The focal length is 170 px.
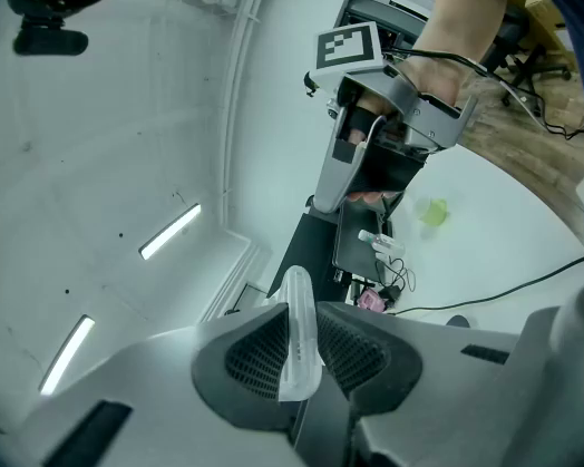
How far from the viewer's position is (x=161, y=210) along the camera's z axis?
239.9cm

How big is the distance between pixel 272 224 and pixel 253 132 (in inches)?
74.96

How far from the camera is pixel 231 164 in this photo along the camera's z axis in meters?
3.054

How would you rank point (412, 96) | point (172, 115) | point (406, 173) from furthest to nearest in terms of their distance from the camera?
point (172, 115)
point (406, 173)
point (412, 96)

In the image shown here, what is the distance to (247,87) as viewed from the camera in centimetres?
210.7

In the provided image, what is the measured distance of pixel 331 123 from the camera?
214.5 centimetres

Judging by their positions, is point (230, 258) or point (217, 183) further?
point (230, 258)

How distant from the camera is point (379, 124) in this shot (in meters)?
0.116

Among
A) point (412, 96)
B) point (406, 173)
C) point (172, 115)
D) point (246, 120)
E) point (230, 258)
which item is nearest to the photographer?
point (412, 96)

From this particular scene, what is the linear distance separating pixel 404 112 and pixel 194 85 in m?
3.113

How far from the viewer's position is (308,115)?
216.8 cm

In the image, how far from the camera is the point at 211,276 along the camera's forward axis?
3199mm

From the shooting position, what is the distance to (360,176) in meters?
0.166

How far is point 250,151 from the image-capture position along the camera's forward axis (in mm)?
2779

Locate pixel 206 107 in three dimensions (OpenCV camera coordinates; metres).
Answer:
(-1.470, -2.099, 2.234)

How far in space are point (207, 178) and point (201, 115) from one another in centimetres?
127.1

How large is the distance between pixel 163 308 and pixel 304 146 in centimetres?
375.4

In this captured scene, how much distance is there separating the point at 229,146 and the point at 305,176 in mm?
1479

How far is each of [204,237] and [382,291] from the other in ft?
12.810

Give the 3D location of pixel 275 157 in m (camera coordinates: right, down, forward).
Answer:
(-0.289, -1.314, 2.732)

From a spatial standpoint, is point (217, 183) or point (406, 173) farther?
point (217, 183)

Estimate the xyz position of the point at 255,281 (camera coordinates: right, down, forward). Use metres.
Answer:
(-0.839, 1.116, 3.808)

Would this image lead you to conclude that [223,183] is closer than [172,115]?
No
